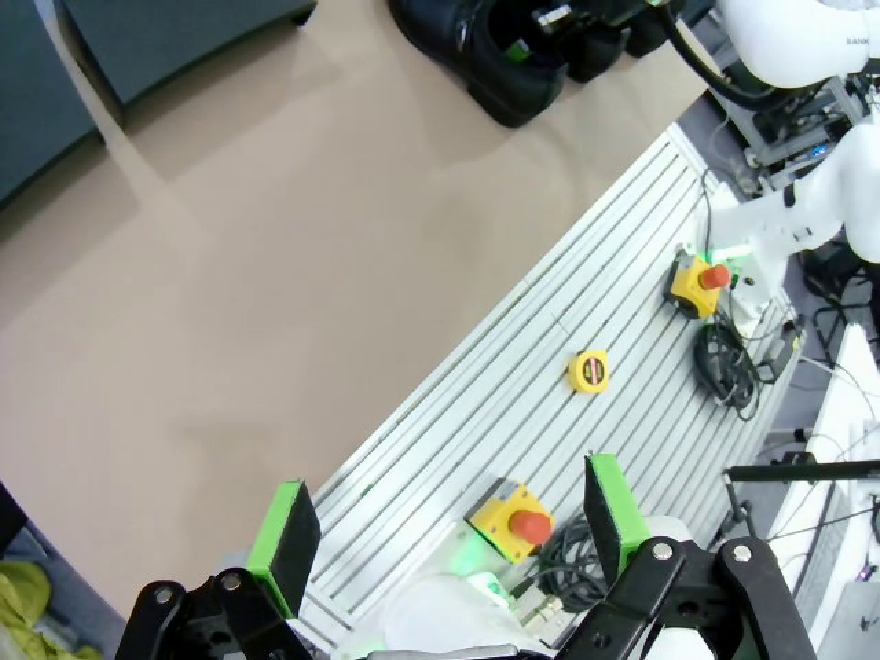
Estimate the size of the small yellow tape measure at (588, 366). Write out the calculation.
Physical size: about 5.7 cm
Opposite edges: (588, 351), (588, 392)
Size in pixels = 392 - 351 = 41 px
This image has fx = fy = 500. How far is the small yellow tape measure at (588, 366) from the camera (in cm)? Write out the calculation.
Distance from the camera = focal length * physical size / size in pixels = 500 * 5.7 / 41 = 69.5 cm
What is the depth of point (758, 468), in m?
0.562
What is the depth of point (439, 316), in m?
0.472
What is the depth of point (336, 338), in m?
0.433
